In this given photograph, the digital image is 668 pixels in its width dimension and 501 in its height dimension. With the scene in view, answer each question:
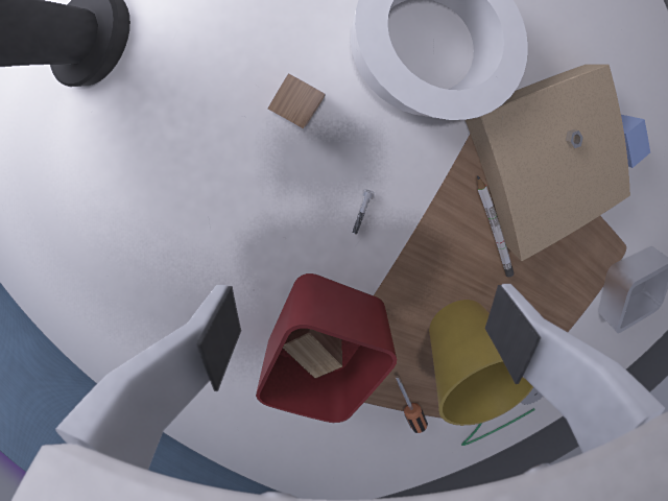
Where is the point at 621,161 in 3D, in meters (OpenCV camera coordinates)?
(0.258, -0.080, 0.184)

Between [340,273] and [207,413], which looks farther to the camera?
[207,413]

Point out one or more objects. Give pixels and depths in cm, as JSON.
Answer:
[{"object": "bolt", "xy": [363, 208], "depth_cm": 23.8}, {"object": "nut", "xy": [571, 137], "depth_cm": 17.4}, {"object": "cup", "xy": [464, 357], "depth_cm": 21.6}, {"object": "bin", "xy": [338, 319], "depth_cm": 22.8}, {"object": "pencil", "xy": [495, 227], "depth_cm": 24.2}, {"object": "block", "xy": [296, 100], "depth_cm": 18.3}]

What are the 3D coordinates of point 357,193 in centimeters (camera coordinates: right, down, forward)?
(1.8, -4.5, 24.0)

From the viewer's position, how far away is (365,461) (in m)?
0.442

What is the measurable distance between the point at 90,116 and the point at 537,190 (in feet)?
1.262

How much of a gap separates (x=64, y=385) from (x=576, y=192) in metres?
0.684

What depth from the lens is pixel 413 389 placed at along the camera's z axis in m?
0.347

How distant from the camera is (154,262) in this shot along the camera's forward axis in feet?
0.877

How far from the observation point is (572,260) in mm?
267

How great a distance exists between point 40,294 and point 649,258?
812 mm

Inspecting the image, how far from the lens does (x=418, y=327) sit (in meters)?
0.300

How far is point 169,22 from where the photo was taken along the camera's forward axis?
172mm

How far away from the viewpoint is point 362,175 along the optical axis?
9.18 inches

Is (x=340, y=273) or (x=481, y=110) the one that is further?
(x=340, y=273)

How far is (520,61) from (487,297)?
0.727ft

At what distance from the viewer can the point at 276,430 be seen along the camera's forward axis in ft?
1.285

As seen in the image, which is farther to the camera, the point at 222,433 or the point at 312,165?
the point at 222,433
